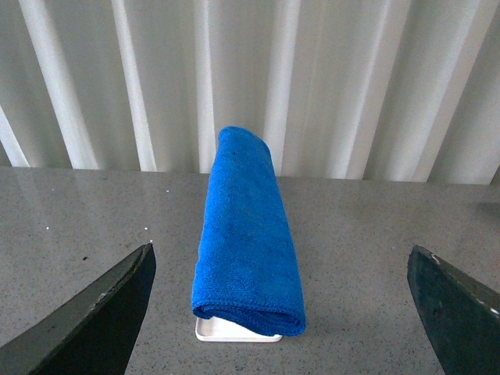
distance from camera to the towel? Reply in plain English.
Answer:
In this image, the depth of the towel is roughly 33.0 cm.
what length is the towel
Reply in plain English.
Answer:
At full length, the towel measures close to 30.9 cm.
